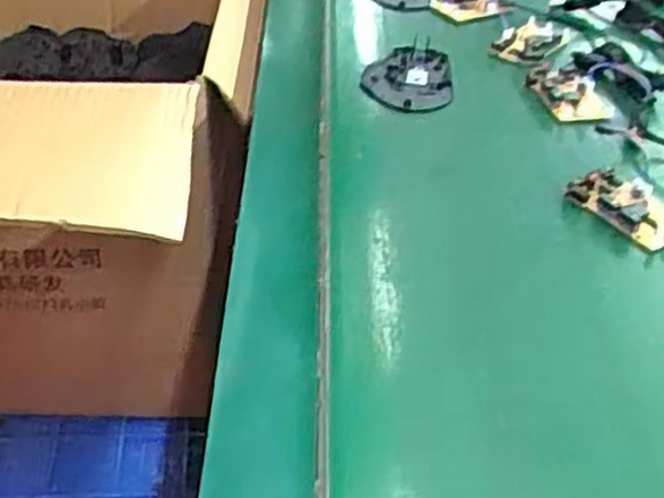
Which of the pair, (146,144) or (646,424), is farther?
(146,144)

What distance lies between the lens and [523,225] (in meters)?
0.57

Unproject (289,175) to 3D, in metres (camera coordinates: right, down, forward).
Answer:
(-0.030, -0.050, 0.581)

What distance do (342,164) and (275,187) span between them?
0.208 ft

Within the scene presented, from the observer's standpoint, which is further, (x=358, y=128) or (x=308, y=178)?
(x=358, y=128)

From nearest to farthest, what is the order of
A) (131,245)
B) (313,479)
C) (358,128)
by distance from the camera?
(313,479)
(358,128)
(131,245)

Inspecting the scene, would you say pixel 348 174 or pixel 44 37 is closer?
pixel 348 174

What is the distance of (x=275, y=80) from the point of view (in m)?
0.71

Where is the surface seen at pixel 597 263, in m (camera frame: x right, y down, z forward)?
(0.170, 0.009, 0.549)

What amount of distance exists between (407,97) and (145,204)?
0.748 ft

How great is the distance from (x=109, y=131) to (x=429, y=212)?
10.62 inches

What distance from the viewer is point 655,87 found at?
73.9 cm

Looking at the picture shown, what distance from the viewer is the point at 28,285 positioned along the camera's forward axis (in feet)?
2.56

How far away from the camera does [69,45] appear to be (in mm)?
1024

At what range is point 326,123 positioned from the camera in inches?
25.76

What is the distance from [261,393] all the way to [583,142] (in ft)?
1.21

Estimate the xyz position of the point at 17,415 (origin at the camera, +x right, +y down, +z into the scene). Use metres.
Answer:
(-0.342, 0.182, 0.910)

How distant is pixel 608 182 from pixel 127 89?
1.222ft

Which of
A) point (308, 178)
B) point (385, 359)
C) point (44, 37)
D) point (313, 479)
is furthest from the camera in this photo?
point (44, 37)

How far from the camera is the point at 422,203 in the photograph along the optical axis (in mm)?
574

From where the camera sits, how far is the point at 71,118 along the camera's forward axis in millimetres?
665

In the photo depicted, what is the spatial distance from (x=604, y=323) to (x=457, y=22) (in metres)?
0.43

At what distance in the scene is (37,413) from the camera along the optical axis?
0.91m
